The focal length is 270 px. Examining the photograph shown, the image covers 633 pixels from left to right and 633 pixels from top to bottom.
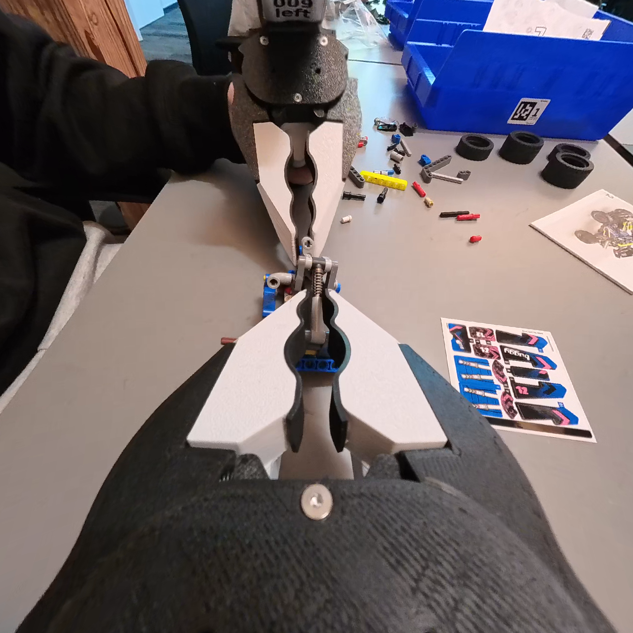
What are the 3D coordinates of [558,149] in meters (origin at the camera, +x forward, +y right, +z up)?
(0.347, 0.317, 0.219)

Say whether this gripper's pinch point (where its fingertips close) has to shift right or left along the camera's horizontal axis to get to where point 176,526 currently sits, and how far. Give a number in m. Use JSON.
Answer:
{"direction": "left", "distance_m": 0.024}

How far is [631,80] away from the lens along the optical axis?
33.2cm

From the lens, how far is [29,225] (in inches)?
9.54

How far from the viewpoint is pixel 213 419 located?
6.8 centimetres

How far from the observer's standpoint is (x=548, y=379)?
0.185m

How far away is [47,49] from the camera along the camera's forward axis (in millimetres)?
247

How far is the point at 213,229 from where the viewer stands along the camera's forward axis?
250 mm

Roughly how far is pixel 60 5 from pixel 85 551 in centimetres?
86.8

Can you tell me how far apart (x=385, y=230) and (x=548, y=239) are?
0.166 metres

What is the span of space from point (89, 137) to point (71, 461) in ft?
0.988

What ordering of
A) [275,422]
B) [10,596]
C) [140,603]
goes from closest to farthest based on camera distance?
[140,603], [275,422], [10,596]

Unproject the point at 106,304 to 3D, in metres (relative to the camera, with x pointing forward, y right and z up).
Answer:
(0.199, -0.157, 0.009)

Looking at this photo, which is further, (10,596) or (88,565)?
(10,596)

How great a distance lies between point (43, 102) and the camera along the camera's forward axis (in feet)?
0.829

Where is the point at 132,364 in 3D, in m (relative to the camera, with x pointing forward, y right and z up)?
(0.175, -0.121, -0.032)

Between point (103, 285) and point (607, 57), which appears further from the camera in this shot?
point (607, 57)

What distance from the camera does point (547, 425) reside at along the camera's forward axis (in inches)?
6.59

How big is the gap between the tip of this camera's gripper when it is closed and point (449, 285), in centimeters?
13.7

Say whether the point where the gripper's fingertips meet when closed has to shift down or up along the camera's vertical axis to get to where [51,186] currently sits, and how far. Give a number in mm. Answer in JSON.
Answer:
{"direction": "up", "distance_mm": 134}

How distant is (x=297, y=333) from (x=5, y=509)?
173 mm

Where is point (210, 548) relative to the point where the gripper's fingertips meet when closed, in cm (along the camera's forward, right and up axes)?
(-10.9, -1.8, -5.3)

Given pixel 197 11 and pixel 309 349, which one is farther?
pixel 197 11

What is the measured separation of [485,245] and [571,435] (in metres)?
0.171

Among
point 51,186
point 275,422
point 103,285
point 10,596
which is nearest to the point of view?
point 275,422

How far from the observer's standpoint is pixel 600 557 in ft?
0.436

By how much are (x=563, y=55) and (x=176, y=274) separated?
498mm
